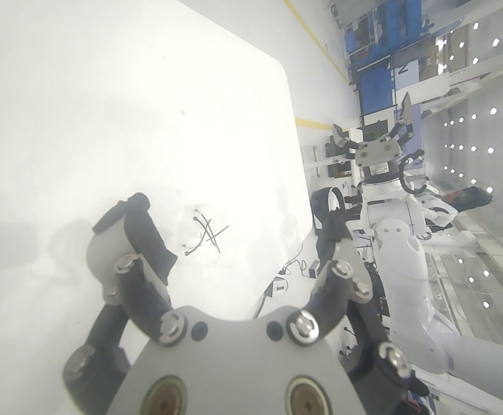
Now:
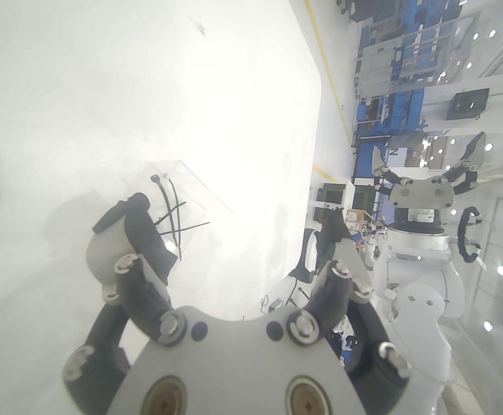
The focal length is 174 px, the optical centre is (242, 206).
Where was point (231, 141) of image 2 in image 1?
[223, 167]
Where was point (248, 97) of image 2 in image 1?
[224, 129]
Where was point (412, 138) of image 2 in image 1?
[420, 45]
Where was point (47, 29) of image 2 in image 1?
[125, 172]
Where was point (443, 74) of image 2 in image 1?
out of view
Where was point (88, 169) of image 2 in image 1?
[161, 225]
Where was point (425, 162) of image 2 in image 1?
[444, 65]
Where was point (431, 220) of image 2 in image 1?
[387, 170]
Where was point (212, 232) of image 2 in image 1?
[232, 230]
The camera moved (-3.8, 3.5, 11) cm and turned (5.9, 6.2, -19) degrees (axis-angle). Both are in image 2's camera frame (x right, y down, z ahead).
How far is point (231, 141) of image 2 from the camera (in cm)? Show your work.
Same point in image 1: (223, 167)
Lens distortion: small
With the camera's turn undone = (223, 167) rotated by (-5.9, -6.2, 19) degrees = (215, 178)
Parallax in y = 178 - 141 = 37 px
Pixels from centre = 178 - 206 = -28 px
Depth = (focal length * move down - pixels from centre * move ahead) / parallax = (174 * 3.5 - (-28) * 11) / 37 = (609 - (-308)) / 37 = 917 / 37 = 24.8 cm
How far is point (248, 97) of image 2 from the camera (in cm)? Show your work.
Same point in image 1: (224, 129)
Lens distortion: small
With the camera's turn undone = (224, 129) rotated by (-5.9, -6.2, 19) degrees = (229, 144)
Parallax in y = 144 - 97 = 47 px
Pixels from centre = 144 - 206 = -62 px
Depth = (focal length * move down - pixels from centre * move ahead) / parallax = (174 * 3.5 - (-62) * 11) / 47 = (609 - (-682)) / 47 = 1291 / 47 = 27.5 cm
